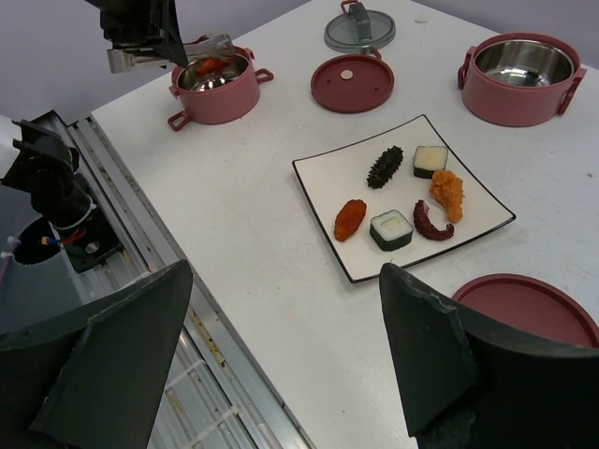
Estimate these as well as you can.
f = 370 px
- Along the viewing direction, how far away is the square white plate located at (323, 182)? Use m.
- That's 0.514m.
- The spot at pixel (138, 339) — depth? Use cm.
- Maybe 10.1cm.
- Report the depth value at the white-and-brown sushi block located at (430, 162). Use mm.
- I'd estimate 487mm.
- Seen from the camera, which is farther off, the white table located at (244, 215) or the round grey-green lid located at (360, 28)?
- That would be the round grey-green lid.
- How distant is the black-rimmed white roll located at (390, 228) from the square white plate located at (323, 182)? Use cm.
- Around 12.7cm.
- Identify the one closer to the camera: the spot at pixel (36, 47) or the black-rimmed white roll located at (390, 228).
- The black-rimmed white roll located at (390, 228), I think.
